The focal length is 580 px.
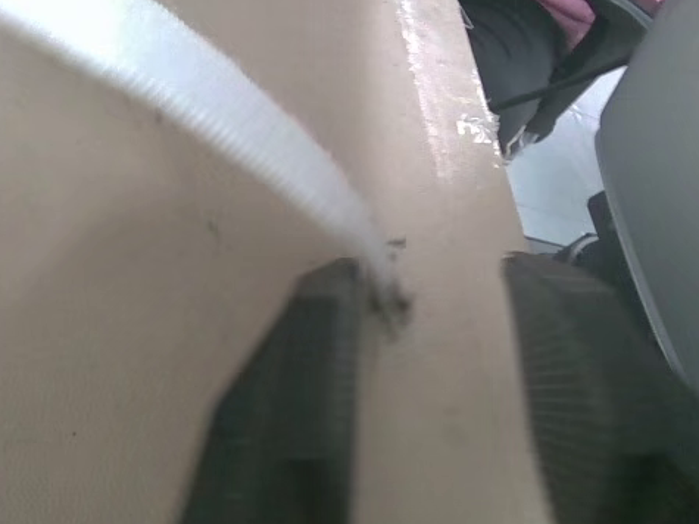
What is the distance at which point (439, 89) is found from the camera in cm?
17.2

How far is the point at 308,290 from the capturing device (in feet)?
0.265

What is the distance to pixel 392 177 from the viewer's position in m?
0.133

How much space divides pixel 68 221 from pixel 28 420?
0.105 feet

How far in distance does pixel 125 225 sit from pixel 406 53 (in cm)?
10.8

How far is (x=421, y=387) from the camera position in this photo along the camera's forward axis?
0.107 metres

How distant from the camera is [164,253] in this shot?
4.01 inches

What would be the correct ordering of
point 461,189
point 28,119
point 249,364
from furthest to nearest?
point 461,189, point 28,119, point 249,364

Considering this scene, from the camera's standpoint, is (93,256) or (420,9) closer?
(93,256)

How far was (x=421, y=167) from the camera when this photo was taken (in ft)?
0.472

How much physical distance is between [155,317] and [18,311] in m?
0.020

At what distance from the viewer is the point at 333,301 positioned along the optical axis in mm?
78

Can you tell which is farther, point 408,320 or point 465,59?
point 465,59

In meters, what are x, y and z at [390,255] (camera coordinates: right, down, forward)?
(0.008, -0.001, 0.116)

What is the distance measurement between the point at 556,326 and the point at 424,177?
0.243 feet

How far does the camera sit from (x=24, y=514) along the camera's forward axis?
0.082 meters

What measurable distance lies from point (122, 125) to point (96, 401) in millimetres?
50

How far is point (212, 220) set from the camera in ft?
0.351

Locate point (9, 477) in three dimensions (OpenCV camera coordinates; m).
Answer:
(-0.047, 0.030, 0.083)

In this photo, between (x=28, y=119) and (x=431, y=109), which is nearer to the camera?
(x=28, y=119)

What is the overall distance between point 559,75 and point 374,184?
2.444 ft

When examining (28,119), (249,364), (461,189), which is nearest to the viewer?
(249,364)

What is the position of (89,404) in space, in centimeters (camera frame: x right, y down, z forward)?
(-3.9, 2.2, 9.1)
